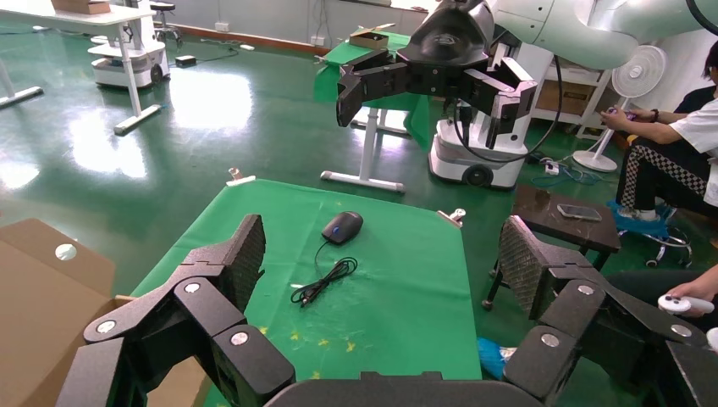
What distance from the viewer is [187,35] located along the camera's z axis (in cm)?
422.7

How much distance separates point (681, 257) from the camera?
1836 mm

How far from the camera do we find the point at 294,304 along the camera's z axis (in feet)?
2.025

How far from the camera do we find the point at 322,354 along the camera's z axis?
0.554 metres

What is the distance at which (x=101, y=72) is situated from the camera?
296.7 centimetres

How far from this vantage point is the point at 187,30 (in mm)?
4199

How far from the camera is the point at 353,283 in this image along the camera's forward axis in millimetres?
652
